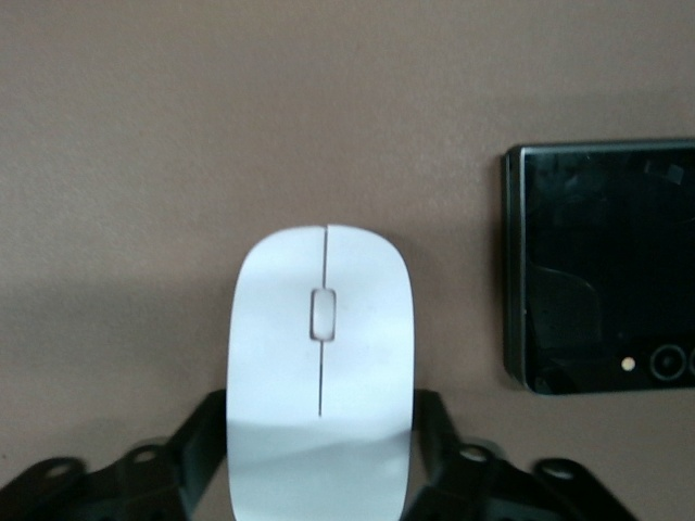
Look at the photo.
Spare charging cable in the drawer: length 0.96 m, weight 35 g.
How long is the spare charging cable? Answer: 0.96 m
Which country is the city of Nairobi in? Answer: Nairobi is in Kenya.
What's the distance to the phone near column 603, row 282 from the camera position, in millimetres? Answer: 134 millimetres
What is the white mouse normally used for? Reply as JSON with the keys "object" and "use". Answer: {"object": "mouse", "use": "moving the pointer and clicking on a computer"}
Measure the mouse near column 321, row 337 to the phone near column 603, row 282, straight line. In millimetres, please. Answer: 92 millimetres
Tell me the distance from the camera to the mouse near column 321, row 337. In millimetres, please. Answer: 124 millimetres
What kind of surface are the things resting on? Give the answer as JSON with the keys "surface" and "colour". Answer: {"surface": "flat, plain tabletop", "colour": "greyish brown"}
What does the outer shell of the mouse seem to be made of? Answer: Smooth plastic
